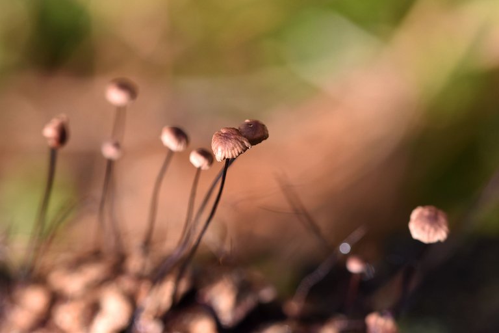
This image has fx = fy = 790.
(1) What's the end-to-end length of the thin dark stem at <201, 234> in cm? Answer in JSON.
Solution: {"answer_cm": 3.0}
